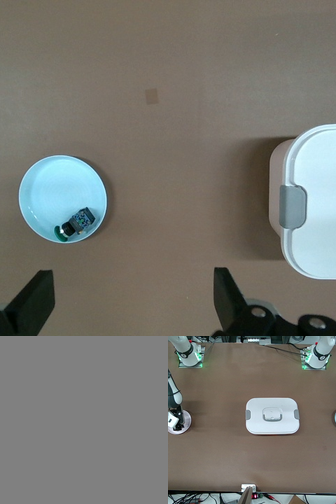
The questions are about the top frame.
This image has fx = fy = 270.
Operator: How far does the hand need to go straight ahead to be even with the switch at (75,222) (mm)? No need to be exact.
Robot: Approximately 378 mm.
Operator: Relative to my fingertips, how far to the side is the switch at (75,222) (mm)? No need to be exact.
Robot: Roughly 145 mm left for the switch at (75,222).
